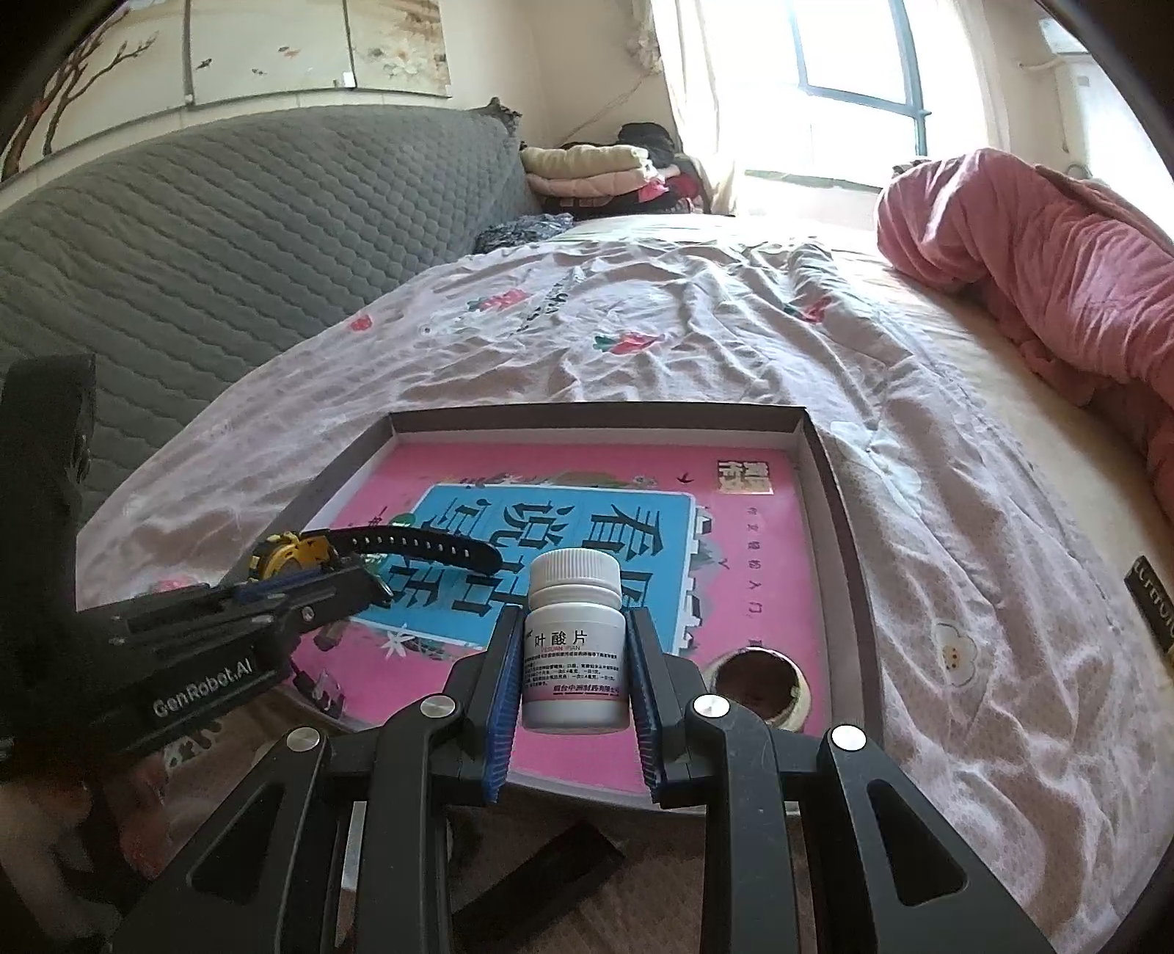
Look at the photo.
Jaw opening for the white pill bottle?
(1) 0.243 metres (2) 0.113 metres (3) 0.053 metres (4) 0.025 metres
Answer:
(4) 0.025 metres
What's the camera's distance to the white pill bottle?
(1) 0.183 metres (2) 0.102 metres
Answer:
(2) 0.102 metres
